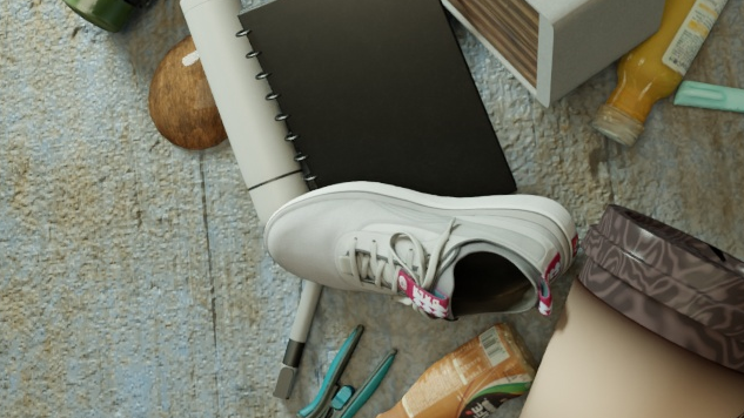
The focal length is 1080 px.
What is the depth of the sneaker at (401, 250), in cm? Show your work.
Edge pixels: (264, 236), (573, 260)
Real size across the view ~ 25.1 cm
Apparent size = sqrt((573 - 264)**2 + (260 - 236)**2) = 310 px
Distance = focal length * real size / apparent size = 1080 * 25.1 / 310 = 87.4 cm
